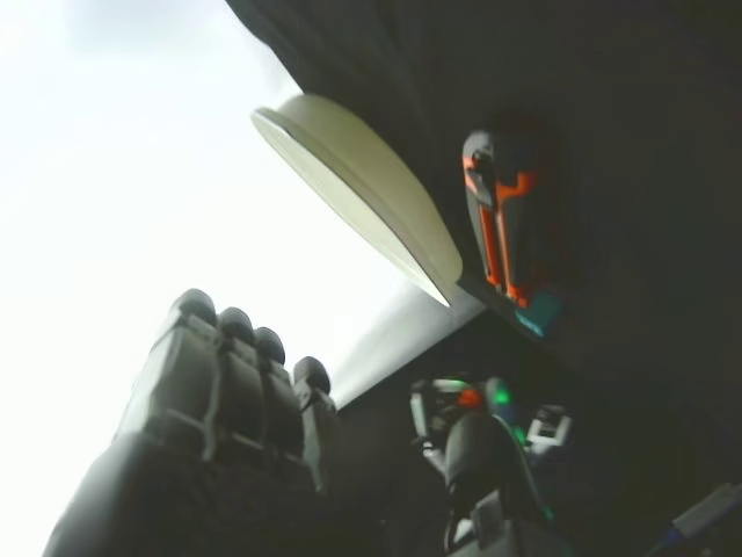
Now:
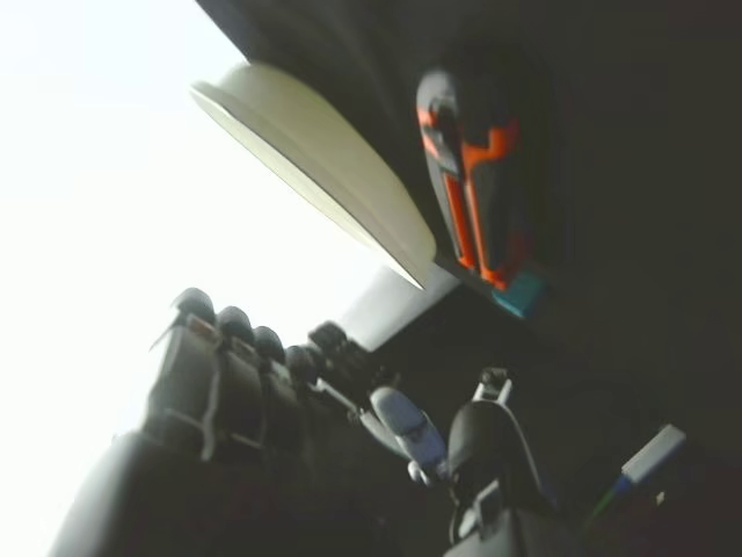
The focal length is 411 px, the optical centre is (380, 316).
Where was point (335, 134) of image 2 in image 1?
[387, 163]
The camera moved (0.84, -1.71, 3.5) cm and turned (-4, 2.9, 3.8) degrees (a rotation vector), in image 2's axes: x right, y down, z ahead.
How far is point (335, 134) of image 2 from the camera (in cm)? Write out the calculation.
Match in image 1: (387, 163)
Lens distortion: small
Without the rotation = (387, 163) rotated by (4, -2.9, -3.8) degrees = (355, 130)
Parallax in x = 355 - 335 = 20 px
Pixels from centre = 355 - 380 = -25 px
Depth = (focal length * move right - pixels from centre * move ahead) / parallax = (411 * 0.84 - (-25) * 3.5) / 20 = (345.24 - (-87.5)) / 20 = 432.74 / 20 = 21.6 cm
